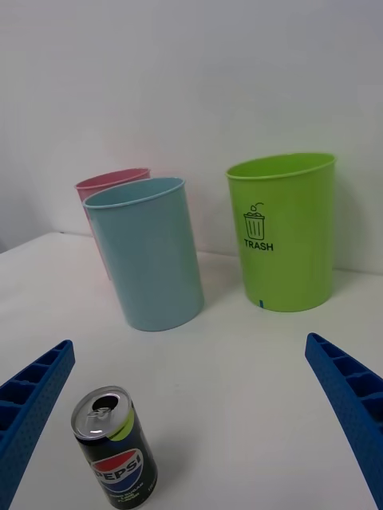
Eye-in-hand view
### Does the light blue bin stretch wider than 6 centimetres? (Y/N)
Y

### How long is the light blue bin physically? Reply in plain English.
I'd say 26.5 centimetres.

